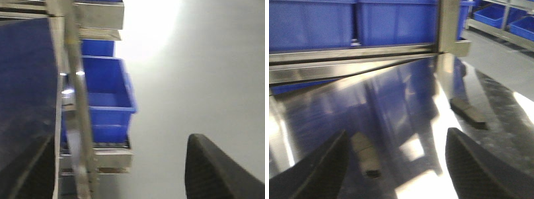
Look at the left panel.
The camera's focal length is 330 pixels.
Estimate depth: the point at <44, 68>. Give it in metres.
approximately 0.584 metres
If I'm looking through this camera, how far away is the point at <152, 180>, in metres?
approximately 1.354 metres
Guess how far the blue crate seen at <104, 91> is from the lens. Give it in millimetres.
approximately 1529 millimetres
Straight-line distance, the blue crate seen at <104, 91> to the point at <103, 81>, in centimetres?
approximately 5.5 centimetres
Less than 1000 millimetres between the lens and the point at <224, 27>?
no
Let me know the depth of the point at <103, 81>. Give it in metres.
approximately 1.498 metres
